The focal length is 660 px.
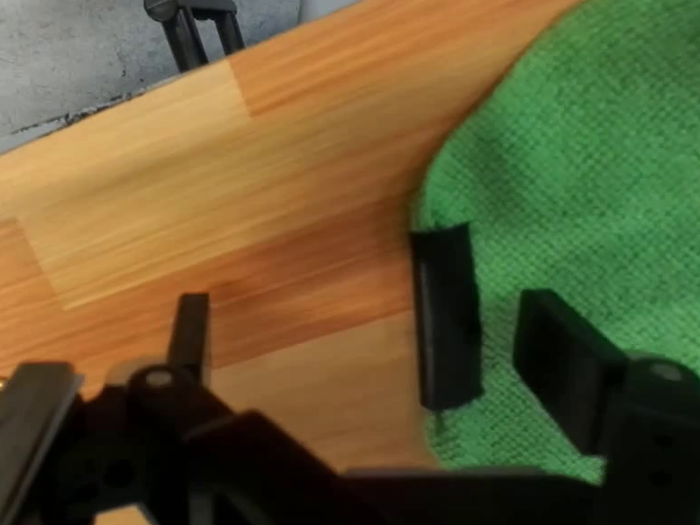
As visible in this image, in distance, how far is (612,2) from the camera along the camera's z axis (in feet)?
0.473

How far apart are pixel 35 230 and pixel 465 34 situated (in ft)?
0.407

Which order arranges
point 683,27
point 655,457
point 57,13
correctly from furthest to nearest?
point 57,13 → point 683,27 → point 655,457

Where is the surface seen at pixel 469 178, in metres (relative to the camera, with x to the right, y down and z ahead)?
(0.028, -0.020, 0.160)

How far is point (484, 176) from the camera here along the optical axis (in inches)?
6.26

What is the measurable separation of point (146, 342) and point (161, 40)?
0.633 m

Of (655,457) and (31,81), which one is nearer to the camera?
(655,457)

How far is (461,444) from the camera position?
18.4 cm

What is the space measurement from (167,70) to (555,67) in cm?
67.2

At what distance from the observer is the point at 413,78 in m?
0.163

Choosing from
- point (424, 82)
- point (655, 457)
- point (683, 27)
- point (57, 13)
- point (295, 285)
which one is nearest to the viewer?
point (655, 457)

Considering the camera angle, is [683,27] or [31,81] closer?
[683,27]

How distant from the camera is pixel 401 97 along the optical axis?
16.5cm

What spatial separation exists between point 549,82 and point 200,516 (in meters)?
0.115

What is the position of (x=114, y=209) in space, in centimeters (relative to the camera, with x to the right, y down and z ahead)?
(-6.4, -1.5, 17.4)

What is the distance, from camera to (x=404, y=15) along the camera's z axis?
0.157 m

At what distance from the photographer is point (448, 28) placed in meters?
0.158

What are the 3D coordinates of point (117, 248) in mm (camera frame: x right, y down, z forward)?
(-65, -4, 178)

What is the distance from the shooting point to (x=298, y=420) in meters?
0.199

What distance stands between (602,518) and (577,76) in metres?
0.101

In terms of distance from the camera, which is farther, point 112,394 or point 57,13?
point 57,13

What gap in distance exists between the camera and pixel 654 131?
0.502ft

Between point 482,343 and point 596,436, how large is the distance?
0.040m
